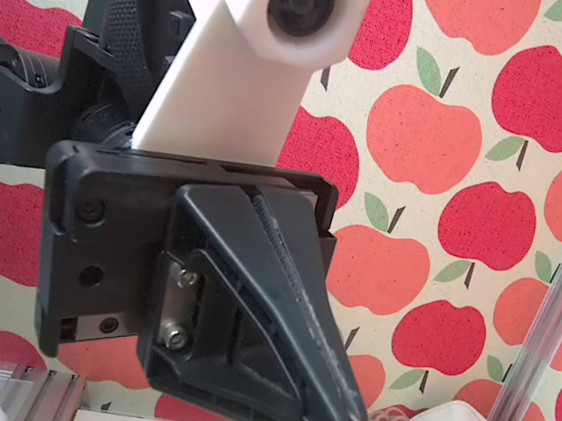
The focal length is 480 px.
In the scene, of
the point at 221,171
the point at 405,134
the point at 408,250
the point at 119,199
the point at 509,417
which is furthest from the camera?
the point at 509,417

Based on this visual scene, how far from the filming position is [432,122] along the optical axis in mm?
689

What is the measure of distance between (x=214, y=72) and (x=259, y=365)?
8.7 cm

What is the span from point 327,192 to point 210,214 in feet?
0.222

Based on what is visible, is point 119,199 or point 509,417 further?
point 509,417

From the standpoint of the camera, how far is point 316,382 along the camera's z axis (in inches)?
4.42

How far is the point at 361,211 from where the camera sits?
713 mm

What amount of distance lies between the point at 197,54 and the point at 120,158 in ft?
0.122

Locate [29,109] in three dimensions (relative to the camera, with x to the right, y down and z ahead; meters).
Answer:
(-0.113, -0.043, 0.246)

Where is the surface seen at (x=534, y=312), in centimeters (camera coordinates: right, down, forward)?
(46.8, 17.3, 80.6)

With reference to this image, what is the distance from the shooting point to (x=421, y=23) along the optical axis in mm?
652

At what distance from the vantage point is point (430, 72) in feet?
2.198

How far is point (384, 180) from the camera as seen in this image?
0.705 m

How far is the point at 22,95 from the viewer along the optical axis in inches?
9.67

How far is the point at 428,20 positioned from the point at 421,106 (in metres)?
0.108

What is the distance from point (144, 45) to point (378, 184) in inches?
21.08

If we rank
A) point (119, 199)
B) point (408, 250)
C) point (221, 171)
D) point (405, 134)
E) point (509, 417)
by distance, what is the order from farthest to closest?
point (509, 417)
point (408, 250)
point (405, 134)
point (221, 171)
point (119, 199)

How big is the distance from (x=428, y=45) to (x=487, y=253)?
0.331 meters

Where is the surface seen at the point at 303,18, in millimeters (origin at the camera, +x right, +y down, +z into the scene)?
(8, -50, 138)

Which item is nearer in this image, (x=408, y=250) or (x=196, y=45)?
(x=196, y=45)

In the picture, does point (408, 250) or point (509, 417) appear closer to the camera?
point (408, 250)

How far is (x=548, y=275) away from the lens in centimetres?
79.0

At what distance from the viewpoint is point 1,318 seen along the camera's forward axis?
70.8 centimetres
